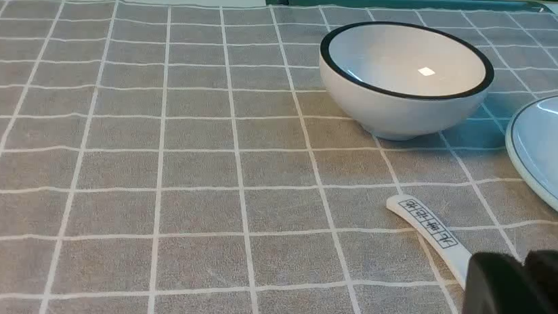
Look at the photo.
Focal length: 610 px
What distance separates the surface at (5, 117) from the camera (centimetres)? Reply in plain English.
The surface at (5, 117) sits about 39.7 cm away.
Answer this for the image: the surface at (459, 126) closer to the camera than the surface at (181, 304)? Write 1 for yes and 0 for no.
0
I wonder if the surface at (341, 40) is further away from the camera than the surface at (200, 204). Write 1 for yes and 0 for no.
1
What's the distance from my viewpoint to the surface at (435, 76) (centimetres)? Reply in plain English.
That's 42.4 cm.
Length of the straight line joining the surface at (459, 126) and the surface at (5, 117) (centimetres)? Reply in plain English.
~30.7 cm
